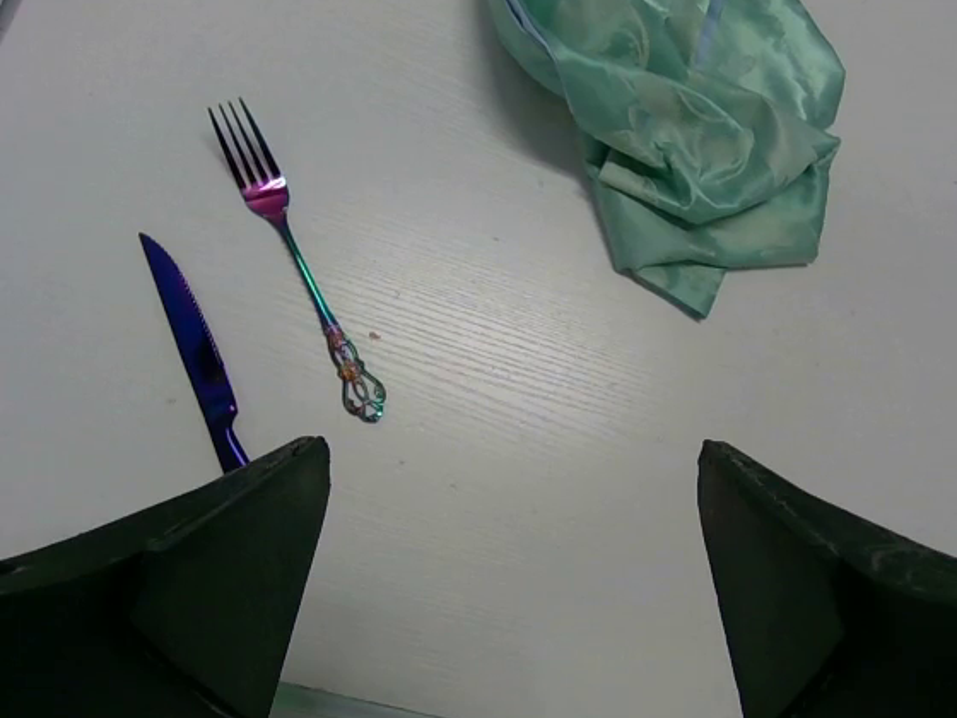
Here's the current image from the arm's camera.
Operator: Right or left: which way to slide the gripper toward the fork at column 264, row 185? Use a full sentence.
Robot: Aligning the TCP with the fork at column 264, row 185 requires a shift to the left.
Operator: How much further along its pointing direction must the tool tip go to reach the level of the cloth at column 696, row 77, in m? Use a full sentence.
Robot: Along the tool axis, the cloth at column 696, row 77 sits beyond the tool tip by 0.375 m.
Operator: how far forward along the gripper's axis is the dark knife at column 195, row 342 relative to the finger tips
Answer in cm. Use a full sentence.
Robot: To be level with the dark knife at column 195, row 342, the gripper must still advance 17.8 cm.
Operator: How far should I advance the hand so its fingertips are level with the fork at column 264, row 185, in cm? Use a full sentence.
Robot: The gripper's remaining advance to be level with the fork at column 264, row 185 is 26.3 cm.
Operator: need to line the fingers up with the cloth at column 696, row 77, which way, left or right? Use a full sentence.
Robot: From the hand's current position, the cloth at column 696, row 77 is to the right.
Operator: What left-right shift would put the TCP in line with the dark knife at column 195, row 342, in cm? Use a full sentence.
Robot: For the fingers to line up with the dark knife at column 195, row 342, the hand should shift 19.2 cm to the left.
